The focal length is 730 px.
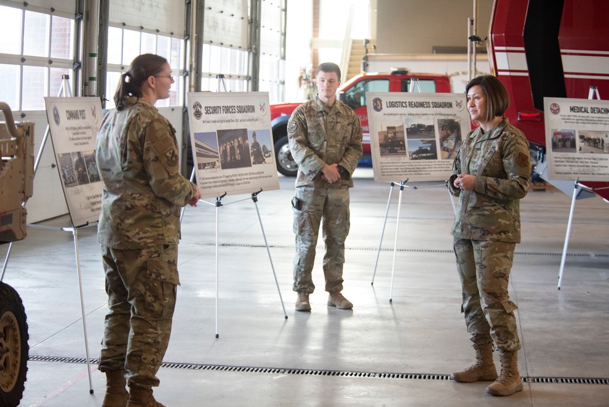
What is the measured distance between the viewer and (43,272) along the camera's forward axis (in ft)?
22.1

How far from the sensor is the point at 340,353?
4.66m

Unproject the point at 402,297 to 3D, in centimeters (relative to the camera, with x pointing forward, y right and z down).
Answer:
(613, 83, 79)

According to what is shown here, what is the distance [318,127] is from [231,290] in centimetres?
168

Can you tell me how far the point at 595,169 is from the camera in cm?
686

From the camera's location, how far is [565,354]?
4.67 m

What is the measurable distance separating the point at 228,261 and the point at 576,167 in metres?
3.50

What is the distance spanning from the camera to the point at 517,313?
5654mm

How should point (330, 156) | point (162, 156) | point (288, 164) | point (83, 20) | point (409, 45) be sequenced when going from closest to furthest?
point (162, 156), point (330, 156), point (83, 20), point (288, 164), point (409, 45)

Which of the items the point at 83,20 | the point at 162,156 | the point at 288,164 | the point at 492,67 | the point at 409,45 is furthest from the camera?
the point at 409,45

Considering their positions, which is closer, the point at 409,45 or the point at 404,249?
the point at 404,249

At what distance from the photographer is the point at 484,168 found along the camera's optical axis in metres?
3.93

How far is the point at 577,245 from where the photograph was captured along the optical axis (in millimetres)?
8526

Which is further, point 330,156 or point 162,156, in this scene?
point 330,156

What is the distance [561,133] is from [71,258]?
4.99 metres

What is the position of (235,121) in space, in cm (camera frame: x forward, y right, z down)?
(529, -50, -60)

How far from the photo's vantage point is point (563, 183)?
319 inches

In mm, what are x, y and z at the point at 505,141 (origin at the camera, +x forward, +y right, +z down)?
(3870, 1070, -328)

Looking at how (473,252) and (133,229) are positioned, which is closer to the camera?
(133,229)

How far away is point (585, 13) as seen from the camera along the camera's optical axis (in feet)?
25.7

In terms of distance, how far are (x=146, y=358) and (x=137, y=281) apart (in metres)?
0.35

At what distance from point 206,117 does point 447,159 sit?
2424 mm

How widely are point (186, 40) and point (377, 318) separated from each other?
9.49m
